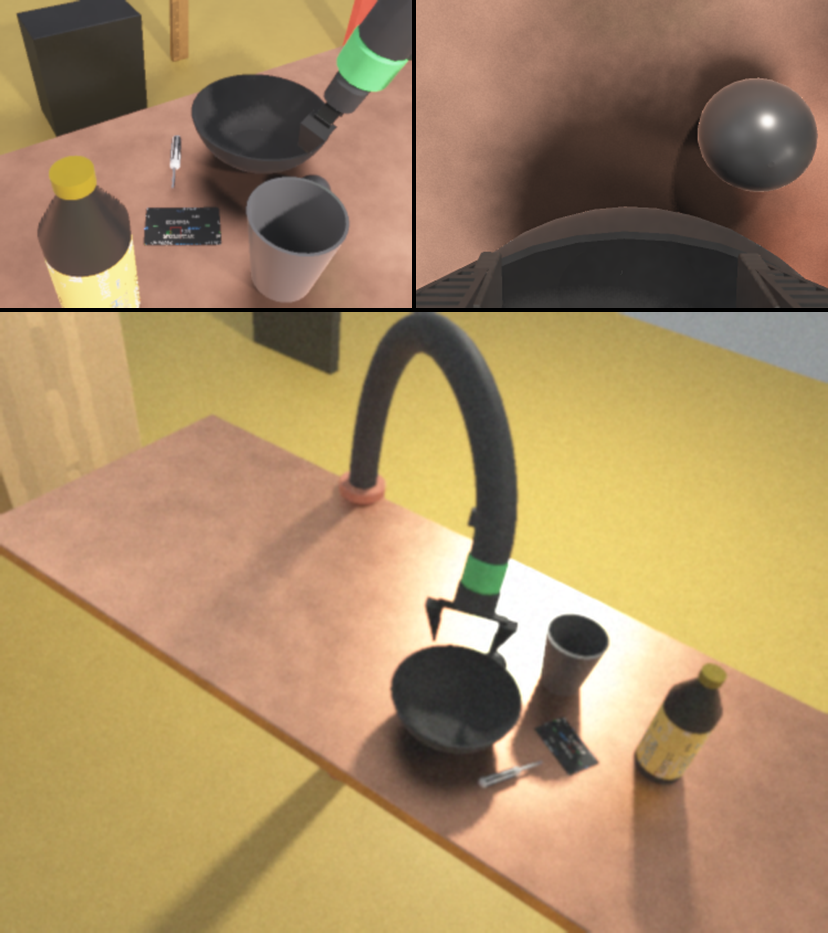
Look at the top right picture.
gap fingertips the bowl: 9.9 centimeters.
